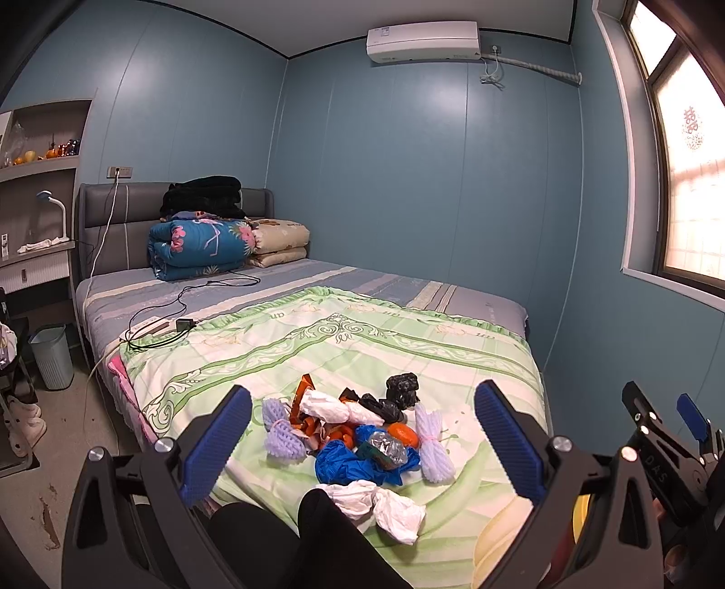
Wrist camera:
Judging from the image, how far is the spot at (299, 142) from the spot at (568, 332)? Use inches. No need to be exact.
103
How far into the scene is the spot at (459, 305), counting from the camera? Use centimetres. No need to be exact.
138
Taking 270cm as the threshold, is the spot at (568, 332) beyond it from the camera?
no
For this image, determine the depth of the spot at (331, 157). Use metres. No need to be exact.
2.09
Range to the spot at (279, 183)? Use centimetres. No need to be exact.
240
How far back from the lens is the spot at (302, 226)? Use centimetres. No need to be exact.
224
